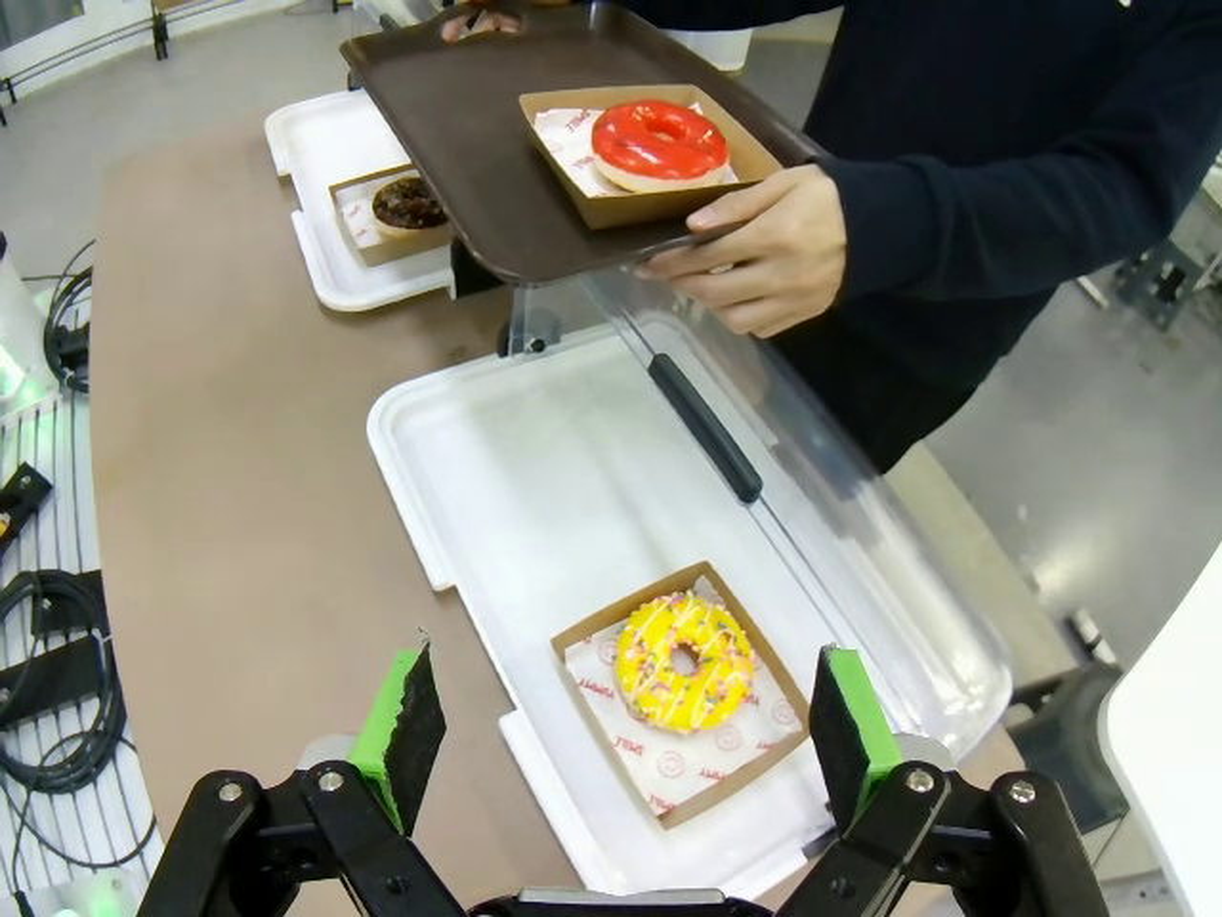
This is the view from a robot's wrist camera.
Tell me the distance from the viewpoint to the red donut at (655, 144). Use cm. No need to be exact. It's about 40 cm away.
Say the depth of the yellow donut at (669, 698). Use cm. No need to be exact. The camera is 43 cm from the yellow donut at (669, 698).
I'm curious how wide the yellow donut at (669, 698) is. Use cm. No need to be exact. Roughly 9 cm.
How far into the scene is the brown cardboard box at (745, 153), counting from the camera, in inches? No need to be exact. Looks like 17 in.
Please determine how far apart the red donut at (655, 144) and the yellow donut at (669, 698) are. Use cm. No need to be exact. Around 35 cm, point to point.
